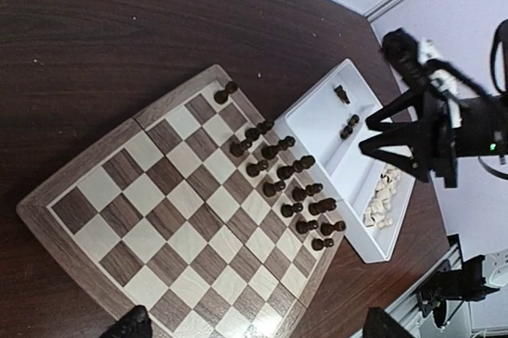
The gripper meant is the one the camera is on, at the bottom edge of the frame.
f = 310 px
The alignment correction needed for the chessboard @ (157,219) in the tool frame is 3.7 inches to the left and 2.9 inches down.
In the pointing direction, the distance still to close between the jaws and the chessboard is 6.5 inches.
